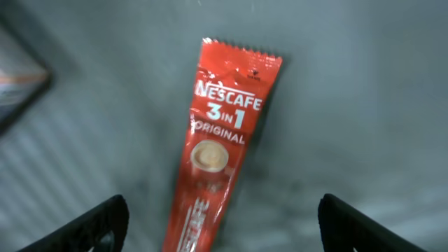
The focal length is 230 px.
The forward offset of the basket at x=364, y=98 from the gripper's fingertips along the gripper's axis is 44 mm.
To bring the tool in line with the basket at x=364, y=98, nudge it right.
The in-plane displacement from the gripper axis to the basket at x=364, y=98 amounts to 75 mm to the right and 33 mm up.
